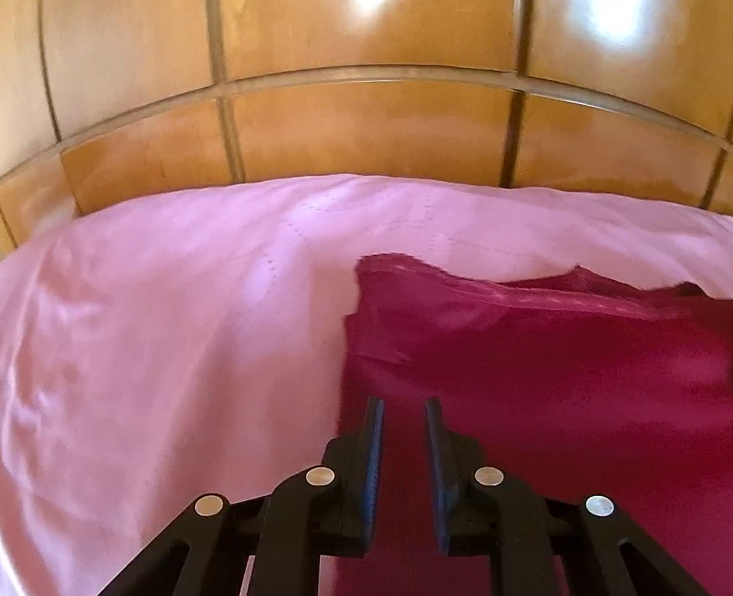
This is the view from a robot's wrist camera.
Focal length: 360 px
point (x=363, y=492) vs point (x=354, y=116) closest = point (x=363, y=492)
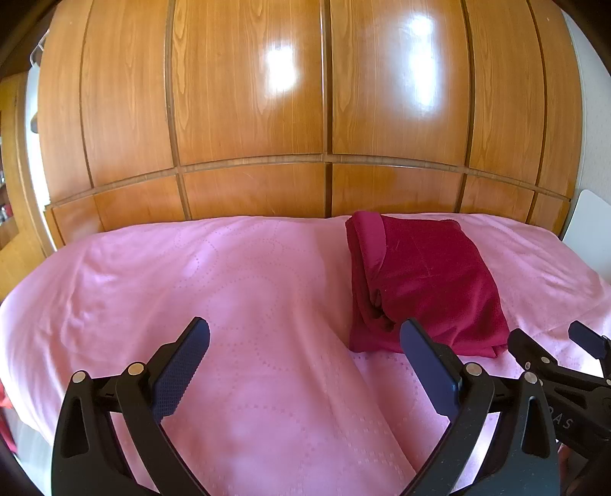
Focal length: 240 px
point (x=300, y=289) vs point (x=254, y=116) closest = point (x=300, y=289)
